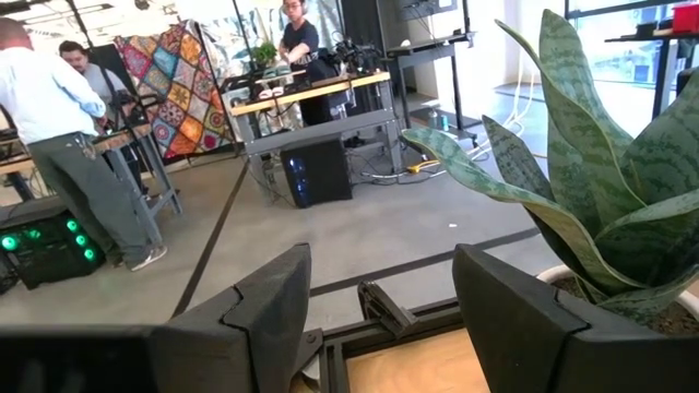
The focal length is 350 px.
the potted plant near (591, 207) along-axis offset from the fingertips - 76 millimetres
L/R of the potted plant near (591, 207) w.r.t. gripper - right
